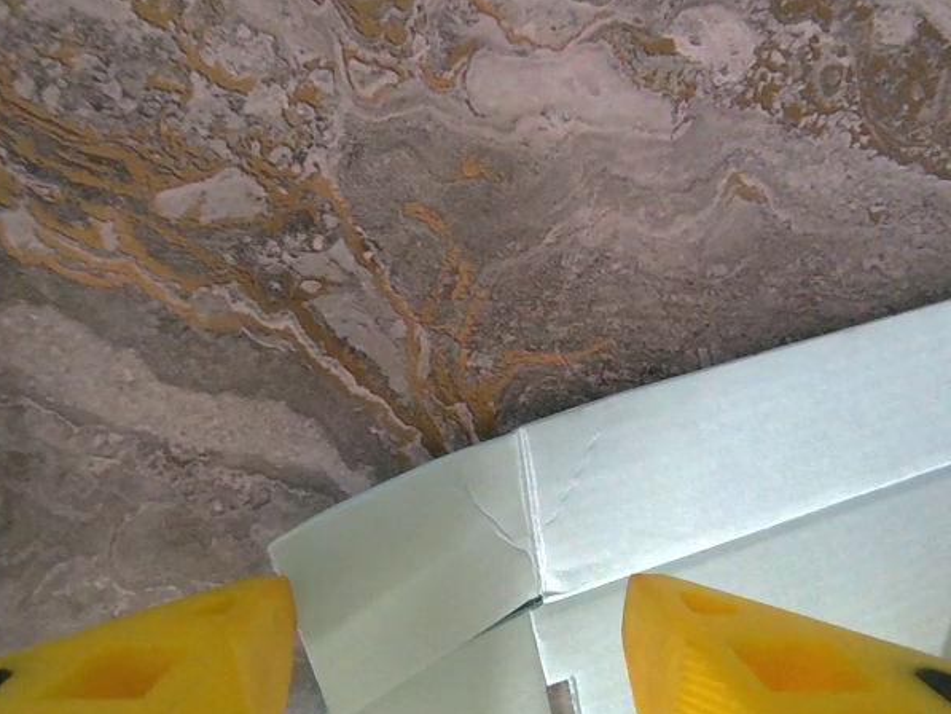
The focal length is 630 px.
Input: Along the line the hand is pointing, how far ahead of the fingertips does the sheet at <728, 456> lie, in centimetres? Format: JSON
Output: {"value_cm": 3.4}
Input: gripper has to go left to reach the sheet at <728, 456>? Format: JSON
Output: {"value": false}
